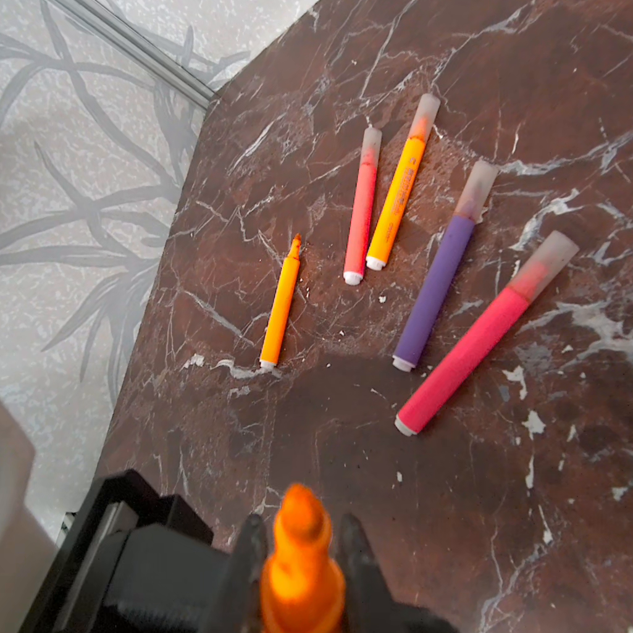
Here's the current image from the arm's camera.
- Approaching the pale pinkish translucent cap at (428, 104) to sweep it over to the pen cap at (556, 251): come at it from the left or right, in camera terms? Return JSON.
- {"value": "left"}
- In the camera's view, which way would the pen cap at (556, 251) need to slide to line up with the pale pinkish translucent cap at (428, 104): right or left? Return JSON.
- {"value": "left"}
